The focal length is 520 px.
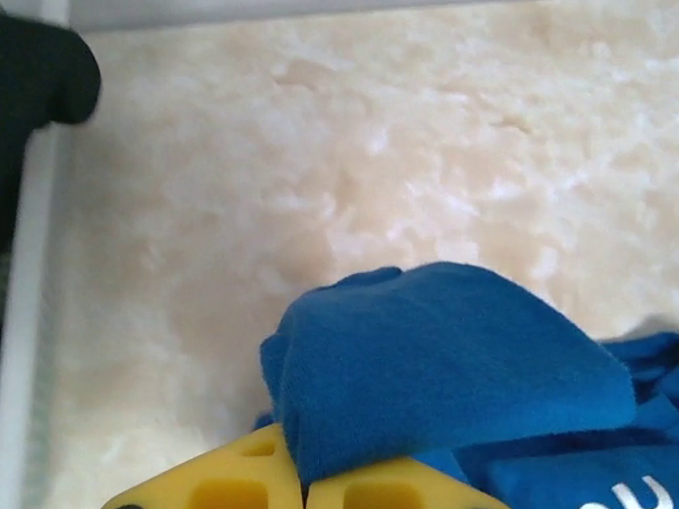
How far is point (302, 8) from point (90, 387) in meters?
0.32

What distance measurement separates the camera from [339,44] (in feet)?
1.30

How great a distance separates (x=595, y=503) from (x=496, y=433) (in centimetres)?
21.5

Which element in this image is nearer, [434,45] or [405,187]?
[405,187]

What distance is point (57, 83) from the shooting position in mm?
192

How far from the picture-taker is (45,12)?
26.6cm

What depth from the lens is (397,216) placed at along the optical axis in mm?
348

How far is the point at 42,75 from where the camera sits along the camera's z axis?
0.19 m

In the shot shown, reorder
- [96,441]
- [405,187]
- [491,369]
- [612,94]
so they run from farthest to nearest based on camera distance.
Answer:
[612,94], [405,187], [96,441], [491,369]

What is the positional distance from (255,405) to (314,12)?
30.2 centimetres

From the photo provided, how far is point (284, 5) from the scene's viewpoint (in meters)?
0.40

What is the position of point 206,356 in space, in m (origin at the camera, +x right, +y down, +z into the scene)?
(-0.080, 0.062, 0.307)

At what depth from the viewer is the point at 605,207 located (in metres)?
0.36

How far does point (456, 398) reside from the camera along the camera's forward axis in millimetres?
80

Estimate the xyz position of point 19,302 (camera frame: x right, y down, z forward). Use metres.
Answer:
(-0.134, 0.020, 0.206)

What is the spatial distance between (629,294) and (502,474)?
0.15 m

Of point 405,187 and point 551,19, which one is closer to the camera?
point 405,187

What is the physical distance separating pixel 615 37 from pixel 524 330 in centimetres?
40.7

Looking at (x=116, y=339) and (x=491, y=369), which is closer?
(x=491, y=369)

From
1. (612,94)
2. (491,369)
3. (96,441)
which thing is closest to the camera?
(491,369)

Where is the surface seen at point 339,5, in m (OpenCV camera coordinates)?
(0.000, -0.195, 0.410)

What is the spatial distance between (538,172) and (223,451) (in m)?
0.34

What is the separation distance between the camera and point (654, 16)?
423mm
